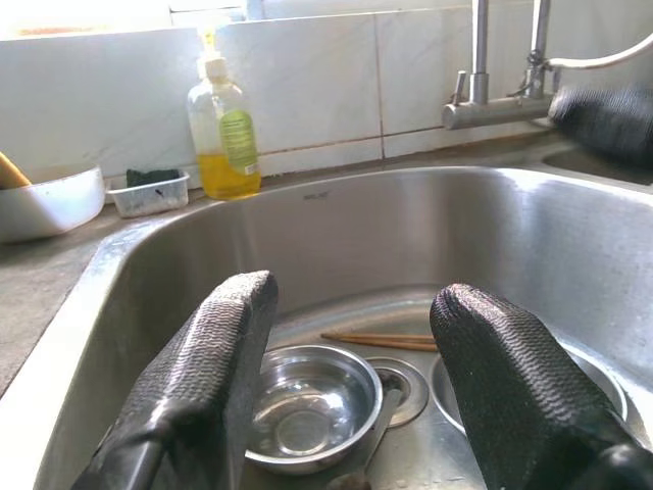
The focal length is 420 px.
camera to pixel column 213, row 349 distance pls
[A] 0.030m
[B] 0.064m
[B]

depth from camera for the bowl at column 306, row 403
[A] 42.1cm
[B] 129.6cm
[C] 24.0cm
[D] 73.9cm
[A]

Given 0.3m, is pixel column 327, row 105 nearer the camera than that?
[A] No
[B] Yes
[A]

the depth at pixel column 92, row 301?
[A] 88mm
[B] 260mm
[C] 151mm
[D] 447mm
[B]

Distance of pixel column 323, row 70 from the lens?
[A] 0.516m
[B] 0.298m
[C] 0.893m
[A]

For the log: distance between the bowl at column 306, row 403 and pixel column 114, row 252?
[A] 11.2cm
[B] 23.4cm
[B]

